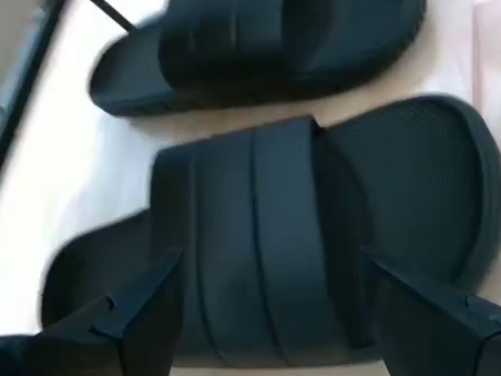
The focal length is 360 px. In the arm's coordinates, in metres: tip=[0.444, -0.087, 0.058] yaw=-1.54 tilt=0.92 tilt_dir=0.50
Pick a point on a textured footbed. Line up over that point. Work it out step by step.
Textured footbed: pixel (410, 175)
Going straight down, the gripper lands at: (299, 275)
Error right in the image ≈ 0.041 m
Error up in the image ≈ 0.039 m
Image right, in the arm's axes = (cos(yaw), sin(yaw)) = (cos(-1.54), sin(-1.54)) = (0.031, -1.000)
Image up, in the arm's axes = (-sin(yaw), cos(yaw)) = (1.000, 0.031)
Move = error right × image right + error up × image up = 0.041 × (0.031, -1.000) + 0.039 × (1.000, 0.031) = (0.040, -0.040) m
New position = tip + move = (0.444, -0.087) + (0.040, -0.040) = (0.484, -0.127) m
Distance to move = √(0.040² + (-0.040)²) = 0.057 m
Already lined up (within 0.02 m)? 0.057 ≥ 0.02, so no
